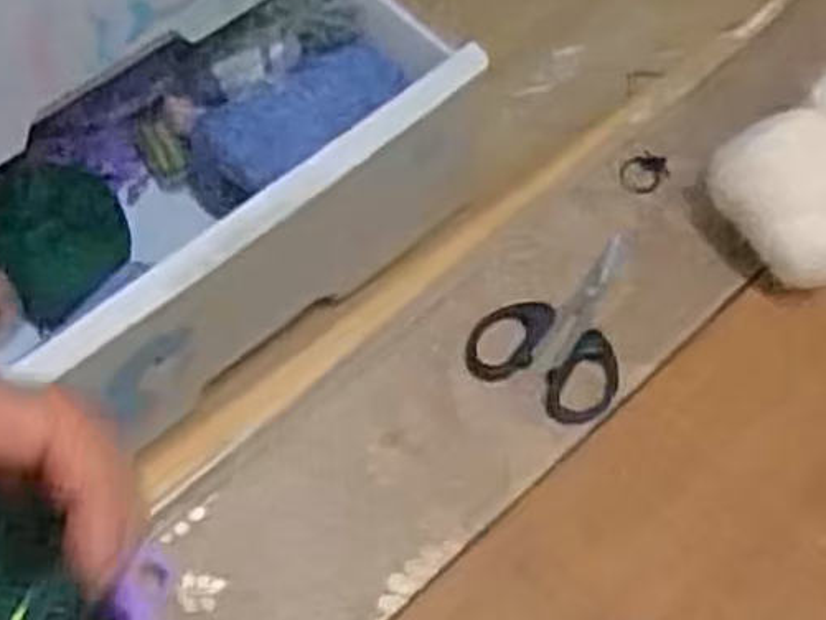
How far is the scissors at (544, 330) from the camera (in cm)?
64.2
